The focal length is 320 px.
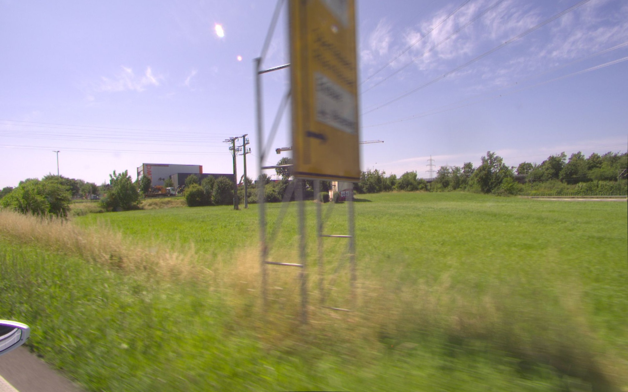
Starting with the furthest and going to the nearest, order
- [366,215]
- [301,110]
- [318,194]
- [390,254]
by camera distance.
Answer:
[366,215], [390,254], [318,194], [301,110]

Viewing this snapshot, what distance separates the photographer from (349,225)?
27423mm

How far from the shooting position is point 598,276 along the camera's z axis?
31.5ft

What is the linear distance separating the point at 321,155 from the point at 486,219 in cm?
2840

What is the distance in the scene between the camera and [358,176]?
463 cm

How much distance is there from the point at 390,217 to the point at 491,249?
18.0m

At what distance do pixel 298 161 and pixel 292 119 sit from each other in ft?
1.45

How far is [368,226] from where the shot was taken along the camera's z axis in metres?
25.5

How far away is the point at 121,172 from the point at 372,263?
84.5 metres

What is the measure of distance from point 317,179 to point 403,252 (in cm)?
1277

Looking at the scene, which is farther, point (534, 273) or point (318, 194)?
point (534, 273)

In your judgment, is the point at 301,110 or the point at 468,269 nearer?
the point at 301,110

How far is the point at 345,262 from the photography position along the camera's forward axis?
11.9 metres

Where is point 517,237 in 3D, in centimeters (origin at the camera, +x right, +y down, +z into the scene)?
(1091, 184, 1720)

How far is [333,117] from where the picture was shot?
3.89 m

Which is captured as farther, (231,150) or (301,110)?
(231,150)

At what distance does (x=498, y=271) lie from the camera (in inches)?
411

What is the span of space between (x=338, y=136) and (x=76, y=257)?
668 centimetres

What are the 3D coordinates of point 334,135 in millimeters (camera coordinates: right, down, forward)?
(235, -768, 3857)

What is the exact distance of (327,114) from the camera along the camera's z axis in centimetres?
375

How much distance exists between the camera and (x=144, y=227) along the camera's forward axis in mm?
29196

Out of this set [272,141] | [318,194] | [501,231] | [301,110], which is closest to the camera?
[301,110]

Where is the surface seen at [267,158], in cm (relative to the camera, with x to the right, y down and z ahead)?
(-51, -45, 343)
